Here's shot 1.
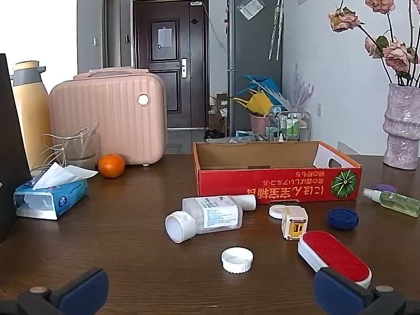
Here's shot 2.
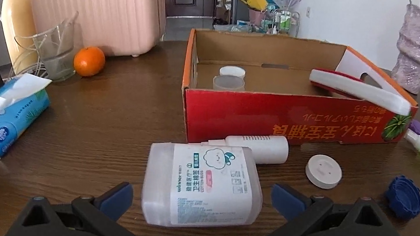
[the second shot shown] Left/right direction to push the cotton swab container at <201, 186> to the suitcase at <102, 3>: left.
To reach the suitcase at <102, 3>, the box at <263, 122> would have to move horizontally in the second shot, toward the left.
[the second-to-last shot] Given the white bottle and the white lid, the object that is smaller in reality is the white lid.
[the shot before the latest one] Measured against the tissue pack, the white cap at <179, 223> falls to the right in the image.
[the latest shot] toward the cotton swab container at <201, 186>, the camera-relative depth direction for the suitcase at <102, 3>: closer
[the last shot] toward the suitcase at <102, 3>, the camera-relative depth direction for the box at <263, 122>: farther
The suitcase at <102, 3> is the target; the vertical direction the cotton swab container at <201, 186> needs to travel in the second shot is up.
